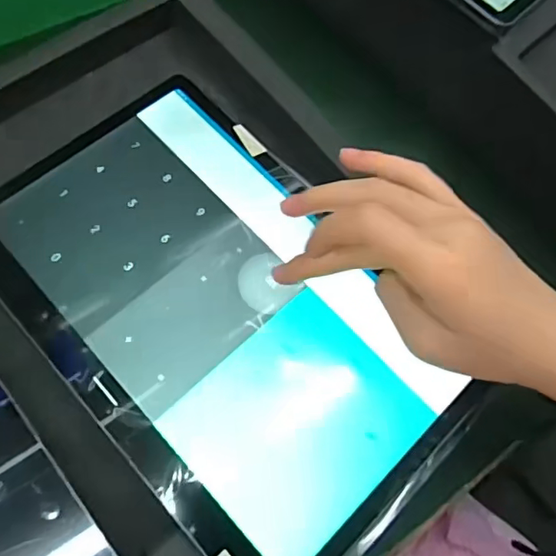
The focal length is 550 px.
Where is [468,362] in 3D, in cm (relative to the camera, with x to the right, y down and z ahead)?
(8.2, 3.6, 24.6)

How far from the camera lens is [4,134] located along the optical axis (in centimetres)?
30.9

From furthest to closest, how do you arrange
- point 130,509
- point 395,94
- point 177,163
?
point 395,94
point 177,163
point 130,509

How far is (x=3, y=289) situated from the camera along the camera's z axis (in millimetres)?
269

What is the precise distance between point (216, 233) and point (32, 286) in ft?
0.325

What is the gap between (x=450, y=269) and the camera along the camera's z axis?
22.3 centimetres

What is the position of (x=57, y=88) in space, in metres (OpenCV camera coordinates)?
(-0.136, -0.116, 0.326)

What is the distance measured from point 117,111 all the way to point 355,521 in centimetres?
25.7

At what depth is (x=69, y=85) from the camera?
0.328 metres

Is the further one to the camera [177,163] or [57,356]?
[177,163]

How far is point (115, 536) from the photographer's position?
9.44 inches

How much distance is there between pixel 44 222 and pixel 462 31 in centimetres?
27.4

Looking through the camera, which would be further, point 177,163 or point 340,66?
point 340,66

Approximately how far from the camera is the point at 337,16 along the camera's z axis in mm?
379

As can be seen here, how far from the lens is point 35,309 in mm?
269

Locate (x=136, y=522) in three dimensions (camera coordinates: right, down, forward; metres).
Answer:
(-0.064, 0.108, 0.245)

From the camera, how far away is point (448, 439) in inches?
10.97

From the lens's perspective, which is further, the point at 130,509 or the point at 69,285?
the point at 69,285

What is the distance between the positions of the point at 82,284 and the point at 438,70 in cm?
26.1

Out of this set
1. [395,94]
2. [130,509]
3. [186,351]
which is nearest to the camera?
[130,509]

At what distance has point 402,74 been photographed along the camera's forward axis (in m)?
0.377

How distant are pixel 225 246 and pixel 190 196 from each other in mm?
37

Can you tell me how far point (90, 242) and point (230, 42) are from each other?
0.488ft
